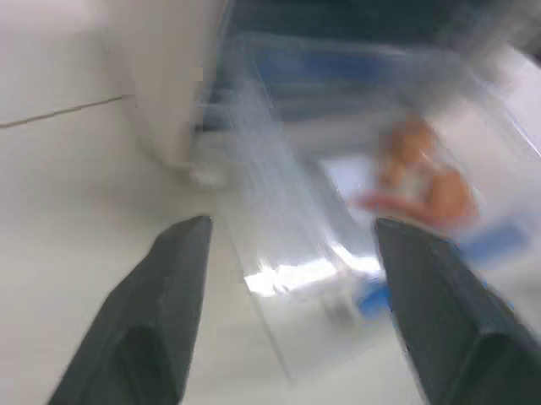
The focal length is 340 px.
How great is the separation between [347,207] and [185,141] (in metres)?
0.124

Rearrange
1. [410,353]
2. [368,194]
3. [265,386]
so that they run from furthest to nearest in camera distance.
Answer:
[368,194]
[265,386]
[410,353]

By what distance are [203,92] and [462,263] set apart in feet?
0.471

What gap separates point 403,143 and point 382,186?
0.148 ft

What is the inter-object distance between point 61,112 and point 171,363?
0.732 ft

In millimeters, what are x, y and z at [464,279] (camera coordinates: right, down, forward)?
(38, 15, 65)

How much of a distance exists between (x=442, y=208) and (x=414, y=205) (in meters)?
0.020

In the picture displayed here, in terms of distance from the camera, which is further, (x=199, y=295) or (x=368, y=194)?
(x=368, y=194)

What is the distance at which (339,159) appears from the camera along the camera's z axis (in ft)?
0.883

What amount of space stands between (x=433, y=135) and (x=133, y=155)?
0.264 m

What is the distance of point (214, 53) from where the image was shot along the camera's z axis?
0.488ft

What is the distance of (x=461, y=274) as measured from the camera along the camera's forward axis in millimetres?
66

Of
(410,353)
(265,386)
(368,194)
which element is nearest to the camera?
(410,353)

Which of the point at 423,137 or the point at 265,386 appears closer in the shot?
the point at 265,386

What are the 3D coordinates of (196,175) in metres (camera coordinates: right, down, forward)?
(-0.050, -0.019, 0.225)

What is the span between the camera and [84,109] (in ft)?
0.758

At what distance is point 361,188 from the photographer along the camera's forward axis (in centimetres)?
26.1

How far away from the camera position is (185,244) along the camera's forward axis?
0.257ft

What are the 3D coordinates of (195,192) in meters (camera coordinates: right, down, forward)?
(-0.049, -0.007, 0.220)

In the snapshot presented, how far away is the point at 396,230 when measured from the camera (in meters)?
0.088

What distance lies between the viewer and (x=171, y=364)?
65 mm

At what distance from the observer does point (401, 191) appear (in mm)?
270
